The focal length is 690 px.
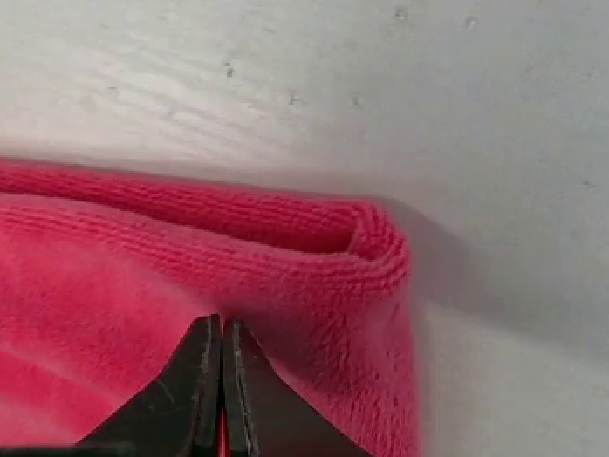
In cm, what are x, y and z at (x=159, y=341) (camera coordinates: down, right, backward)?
(2.9, -3.7, -17.3)

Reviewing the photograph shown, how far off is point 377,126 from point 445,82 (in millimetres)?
17

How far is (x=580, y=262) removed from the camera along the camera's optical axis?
0.498 feet

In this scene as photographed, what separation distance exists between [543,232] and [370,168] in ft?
0.128

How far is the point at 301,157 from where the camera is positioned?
161 mm

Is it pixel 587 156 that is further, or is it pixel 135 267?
pixel 135 267

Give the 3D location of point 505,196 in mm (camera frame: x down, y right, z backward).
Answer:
(-7, 42, -151)

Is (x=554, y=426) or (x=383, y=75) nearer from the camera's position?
(x=383, y=75)

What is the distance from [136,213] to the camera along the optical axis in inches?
6.66

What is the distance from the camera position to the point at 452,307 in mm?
165

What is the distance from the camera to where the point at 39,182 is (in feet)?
0.590

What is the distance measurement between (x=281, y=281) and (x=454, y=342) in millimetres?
47

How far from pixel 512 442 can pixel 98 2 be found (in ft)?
0.484

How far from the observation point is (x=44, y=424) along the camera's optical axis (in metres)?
0.206

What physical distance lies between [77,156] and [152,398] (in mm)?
104

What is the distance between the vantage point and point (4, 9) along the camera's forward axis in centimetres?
16.9

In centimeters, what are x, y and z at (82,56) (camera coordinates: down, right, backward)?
(-4.3, -5.5, -16.7)

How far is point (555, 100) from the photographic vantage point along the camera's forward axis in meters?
0.140

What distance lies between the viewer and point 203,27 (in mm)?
155

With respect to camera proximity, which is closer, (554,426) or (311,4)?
(311,4)

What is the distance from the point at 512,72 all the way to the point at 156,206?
8.7cm
